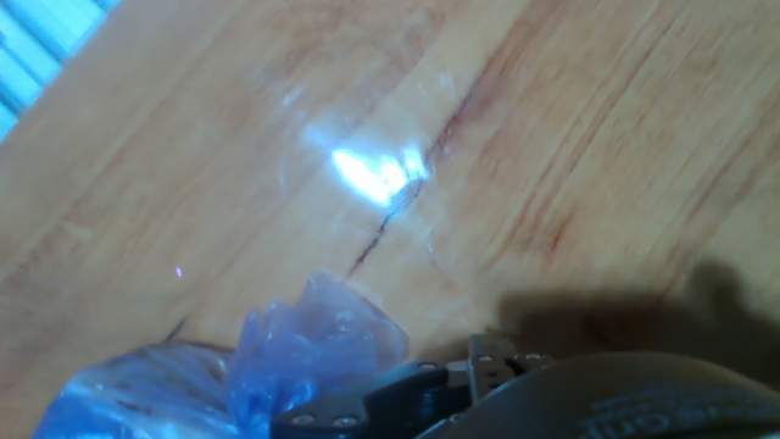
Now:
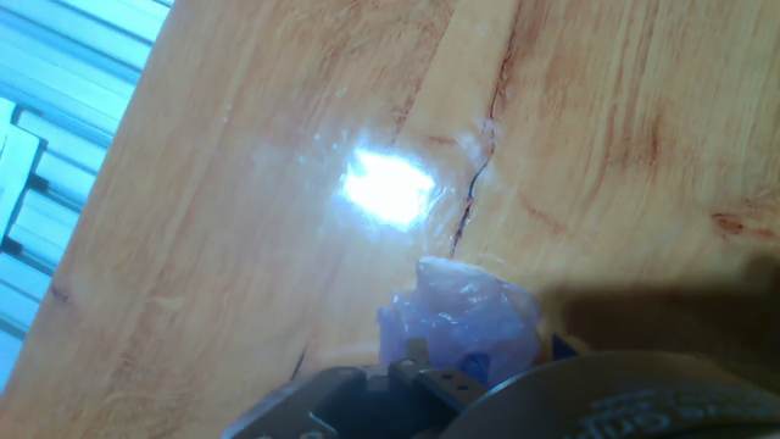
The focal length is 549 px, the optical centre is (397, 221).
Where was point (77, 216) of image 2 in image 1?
[16, 120]
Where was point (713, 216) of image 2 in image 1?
[585, 319]
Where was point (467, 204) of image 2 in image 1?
[377, 235]
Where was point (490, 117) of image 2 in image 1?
[424, 163]
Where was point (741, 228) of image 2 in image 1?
[605, 340]
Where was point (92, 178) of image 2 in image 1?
[36, 88]
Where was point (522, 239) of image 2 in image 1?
[414, 283]
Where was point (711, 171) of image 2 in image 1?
[597, 279]
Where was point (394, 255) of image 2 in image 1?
[296, 258]
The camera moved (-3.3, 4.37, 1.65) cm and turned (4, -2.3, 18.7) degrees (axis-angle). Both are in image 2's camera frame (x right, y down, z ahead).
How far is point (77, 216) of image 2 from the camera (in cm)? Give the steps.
In image 1: (16, 120)
Lens distortion: small
With the camera's turn undone = (16, 120) rotated by (-4, 2.3, -18.7) degrees = (43, 280)
Parallax in y = 280 - 216 = 64 px
Pixels from centre = 280 - 221 = 59 px
Depth = (focal length * move down - pixels from centre * move ahead) / parallax = (549 * 4.37 - 59 * 1.65) / 64 = (2399.13 - 97.35) / 64 = 2301.78 / 64 = 36.0 cm
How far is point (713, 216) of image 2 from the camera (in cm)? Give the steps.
In image 1: (585, 319)
Lens distortion: small
With the camera's turn undone = (585, 319) rotated by (-4, 2.3, -18.7) degrees = (640, 289)
Parallax in x = 640 - 713 = -73 px
Pixels from centre = 640 - 397 = 243 px
Depth = (focal length * move right - pixels from centre * move ahead) / parallax = (549 * (-3.3) - 243 * 1.65) / (-73) = (-1811.7 - 400.95) / (-73) = -2212.65 / (-73) = 30.3 cm
